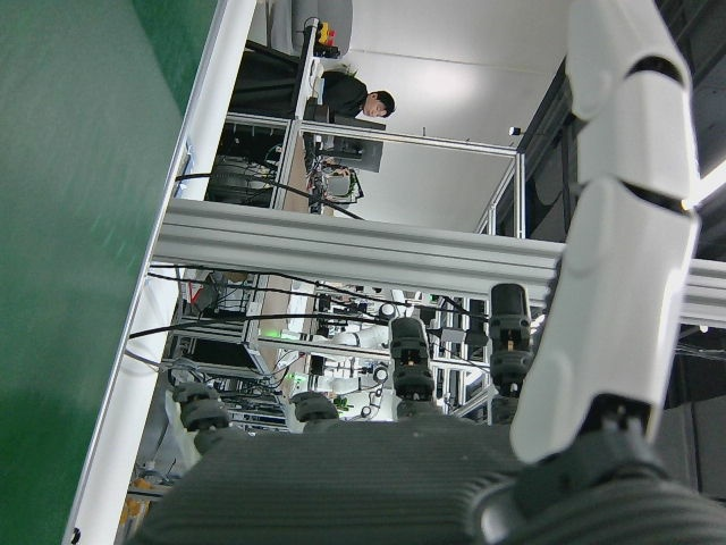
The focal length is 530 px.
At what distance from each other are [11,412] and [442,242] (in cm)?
38.8

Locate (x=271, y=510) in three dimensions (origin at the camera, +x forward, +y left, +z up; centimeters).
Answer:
(8.2, 1.5, -3.7)

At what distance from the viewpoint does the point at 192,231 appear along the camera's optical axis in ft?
1.699

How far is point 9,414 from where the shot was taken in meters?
0.219

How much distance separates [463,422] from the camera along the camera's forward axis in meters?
0.113

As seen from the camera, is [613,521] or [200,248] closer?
[613,521]

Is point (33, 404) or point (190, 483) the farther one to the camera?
point (33, 404)

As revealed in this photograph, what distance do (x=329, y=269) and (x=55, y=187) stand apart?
306 millimetres

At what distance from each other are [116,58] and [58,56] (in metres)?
0.055

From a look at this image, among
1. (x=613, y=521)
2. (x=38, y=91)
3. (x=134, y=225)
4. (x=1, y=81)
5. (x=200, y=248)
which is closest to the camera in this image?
(x=613, y=521)

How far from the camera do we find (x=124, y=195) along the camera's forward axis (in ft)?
0.989

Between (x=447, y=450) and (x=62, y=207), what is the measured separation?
214mm

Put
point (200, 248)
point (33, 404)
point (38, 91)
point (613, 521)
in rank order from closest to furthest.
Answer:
point (613, 521) → point (38, 91) → point (33, 404) → point (200, 248)

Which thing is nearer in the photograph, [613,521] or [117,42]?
[613,521]

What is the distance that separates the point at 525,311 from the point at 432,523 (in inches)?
6.40

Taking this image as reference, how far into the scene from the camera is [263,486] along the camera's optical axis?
0.290 feet

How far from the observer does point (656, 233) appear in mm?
86

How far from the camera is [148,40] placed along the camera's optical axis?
0.300 metres

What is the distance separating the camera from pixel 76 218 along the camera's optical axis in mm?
251

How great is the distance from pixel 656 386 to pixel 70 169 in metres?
0.247

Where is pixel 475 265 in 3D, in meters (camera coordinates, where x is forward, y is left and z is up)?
(0.517, -0.109, 0.011)

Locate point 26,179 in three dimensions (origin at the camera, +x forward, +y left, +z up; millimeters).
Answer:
(206, 133, 38)

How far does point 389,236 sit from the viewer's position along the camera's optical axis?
523 mm
